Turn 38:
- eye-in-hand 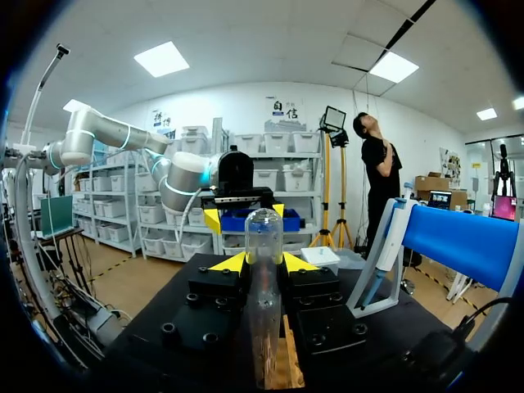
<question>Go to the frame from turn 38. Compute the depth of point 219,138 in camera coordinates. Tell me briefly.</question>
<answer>Approximately 1.79 metres.</answer>
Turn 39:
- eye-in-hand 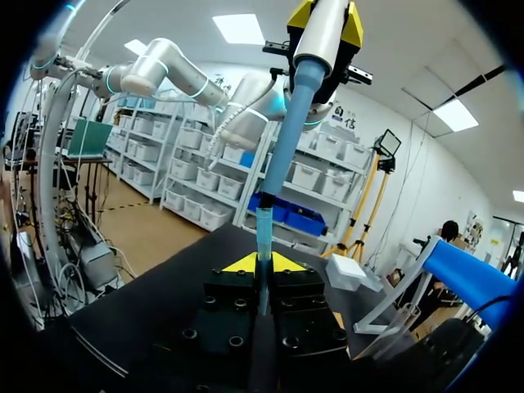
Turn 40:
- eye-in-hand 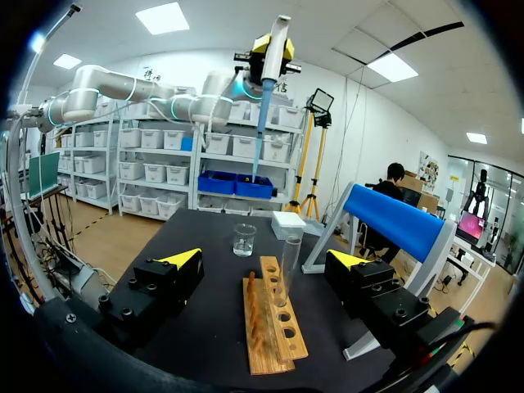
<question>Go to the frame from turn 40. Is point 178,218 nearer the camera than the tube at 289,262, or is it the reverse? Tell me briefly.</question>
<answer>The tube at 289,262, I think.</answer>
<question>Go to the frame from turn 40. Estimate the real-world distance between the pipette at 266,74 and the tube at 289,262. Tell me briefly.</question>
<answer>Around 0.25 metres.</answer>
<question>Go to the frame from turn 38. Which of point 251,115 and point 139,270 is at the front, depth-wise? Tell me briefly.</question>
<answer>The nearer one is point 139,270.</answer>
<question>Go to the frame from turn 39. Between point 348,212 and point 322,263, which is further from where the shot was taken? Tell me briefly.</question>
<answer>The farther one is point 348,212.</answer>
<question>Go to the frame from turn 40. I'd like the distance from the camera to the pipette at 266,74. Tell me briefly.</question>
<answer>I'd estimate 0.20 metres.</answer>
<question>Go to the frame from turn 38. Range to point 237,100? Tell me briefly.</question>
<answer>The depth is 2.28 metres.</answer>
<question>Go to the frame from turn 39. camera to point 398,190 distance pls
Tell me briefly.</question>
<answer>2.02 metres or so.</answer>
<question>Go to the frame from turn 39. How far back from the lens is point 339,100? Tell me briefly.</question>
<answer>About 2.10 metres.</answer>
